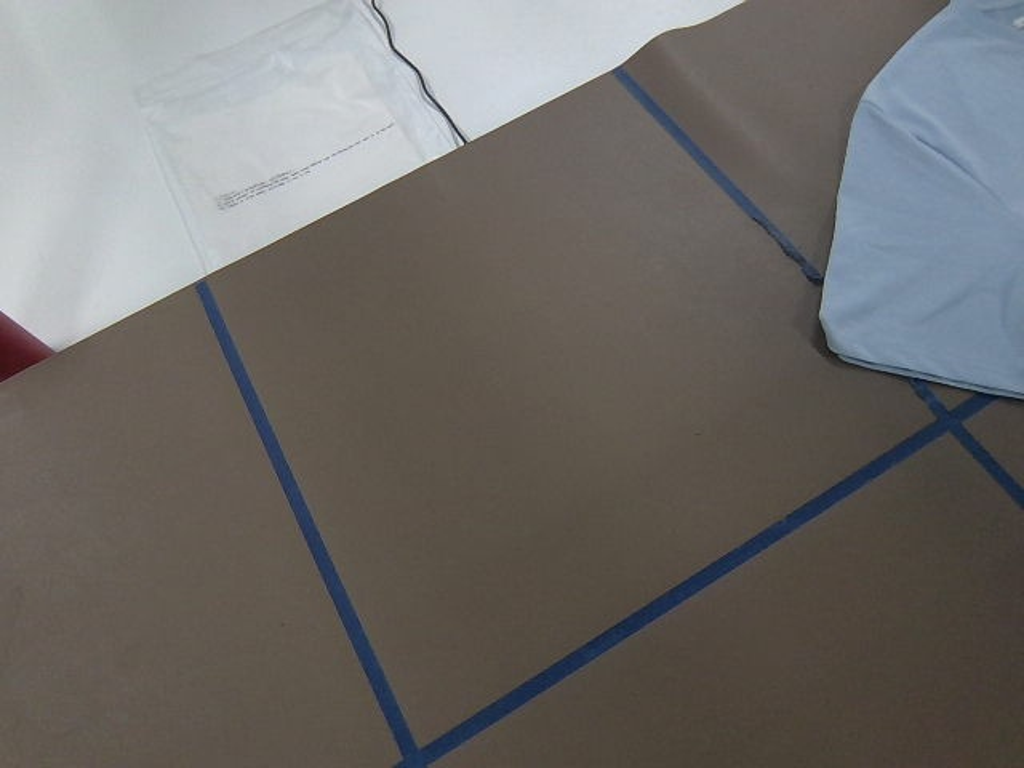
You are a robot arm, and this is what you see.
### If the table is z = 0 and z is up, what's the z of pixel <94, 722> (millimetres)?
~0 mm

